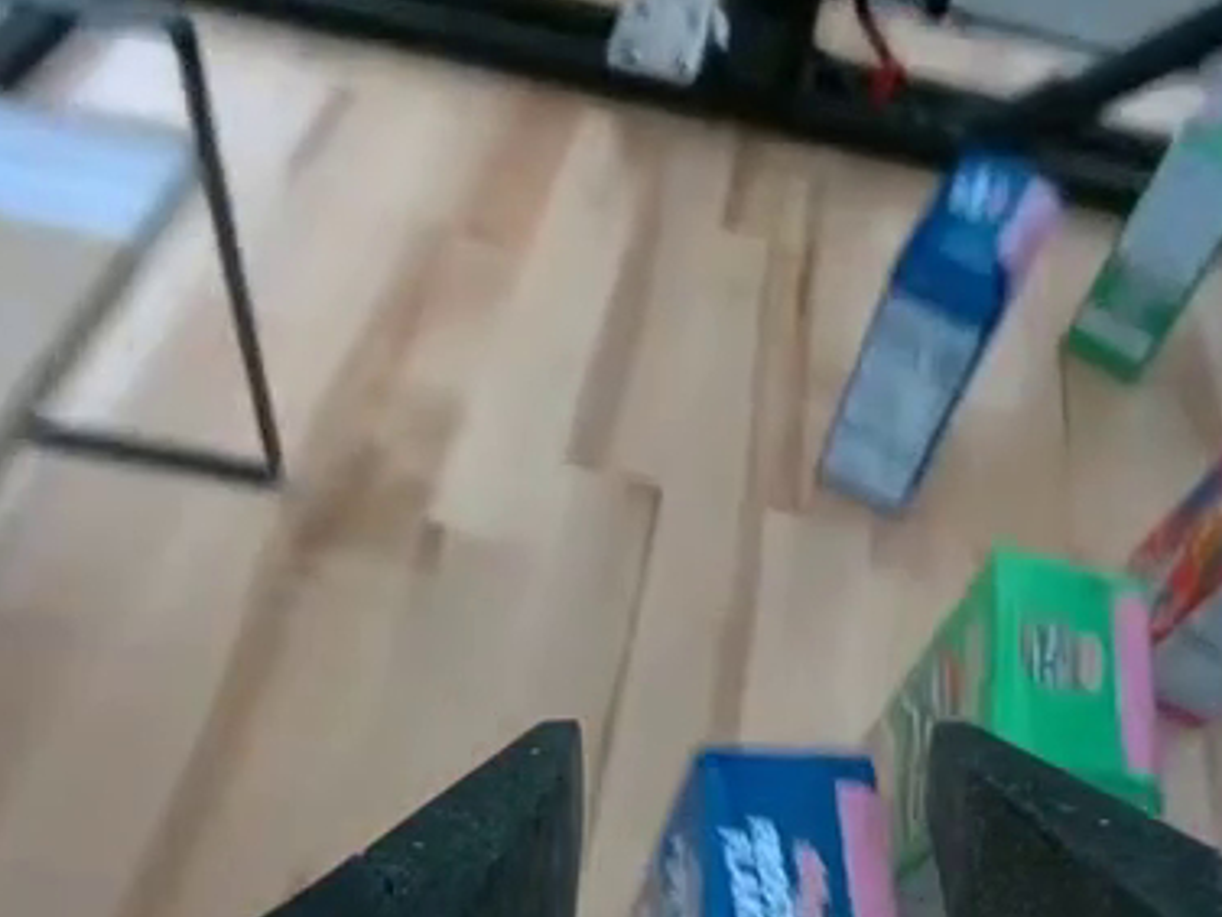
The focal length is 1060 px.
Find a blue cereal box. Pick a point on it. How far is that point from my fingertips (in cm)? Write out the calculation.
Where the fingertips would meet: pixel (760, 767), depth: about 11.0 cm
Blue cereal box: pixel (989, 219), depth: about 36.6 cm
Forward = object depth - fingertip depth = 36.6 - 11.0 = 25.6 cm
Right of the fingertips: about 10.4 cm
Down from the fingertips: about -14.6 cm
Total distance = sqrt(forward^2 + right^2 + down^2) = sqrt(25.6^2 + 10.4^2 + (-14.6)^2) = 31.3 cm
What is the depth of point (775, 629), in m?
0.404
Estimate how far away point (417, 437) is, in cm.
43.3
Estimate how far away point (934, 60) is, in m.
0.670
